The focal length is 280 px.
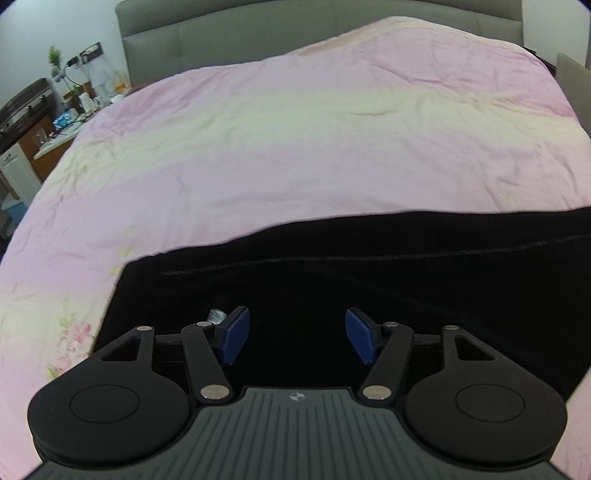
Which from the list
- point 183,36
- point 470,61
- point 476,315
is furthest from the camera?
point 183,36

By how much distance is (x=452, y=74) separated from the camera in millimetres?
607

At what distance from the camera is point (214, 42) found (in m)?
0.896

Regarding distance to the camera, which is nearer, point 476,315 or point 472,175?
point 476,315

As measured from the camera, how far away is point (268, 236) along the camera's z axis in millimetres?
299

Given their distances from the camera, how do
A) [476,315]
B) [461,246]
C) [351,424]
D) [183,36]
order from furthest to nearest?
[183,36], [461,246], [476,315], [351,424]

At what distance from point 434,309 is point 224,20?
4.132 feet

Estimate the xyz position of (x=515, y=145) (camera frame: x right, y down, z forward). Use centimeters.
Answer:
(48.4, -21.9, 42.6)

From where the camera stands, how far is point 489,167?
1.283 ft

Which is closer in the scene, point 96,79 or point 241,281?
point 241,281

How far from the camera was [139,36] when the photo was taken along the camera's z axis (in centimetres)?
87.5

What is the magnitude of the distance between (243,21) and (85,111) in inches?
45.19

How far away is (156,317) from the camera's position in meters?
0.247

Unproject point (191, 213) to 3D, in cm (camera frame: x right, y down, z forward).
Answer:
(-15.9, -4.9, 39.9)

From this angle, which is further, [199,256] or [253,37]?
[253,37]

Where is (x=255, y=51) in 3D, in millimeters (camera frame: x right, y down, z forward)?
(-164, -792, 912)

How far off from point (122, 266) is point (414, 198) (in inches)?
17.33

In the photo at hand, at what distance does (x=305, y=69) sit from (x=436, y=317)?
0.753m

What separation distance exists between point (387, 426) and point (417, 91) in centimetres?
75.9

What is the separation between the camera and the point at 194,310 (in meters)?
0.256

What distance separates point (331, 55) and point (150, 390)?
0.979 m

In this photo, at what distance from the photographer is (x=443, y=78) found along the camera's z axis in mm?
610

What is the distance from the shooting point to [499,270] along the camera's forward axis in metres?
0.267
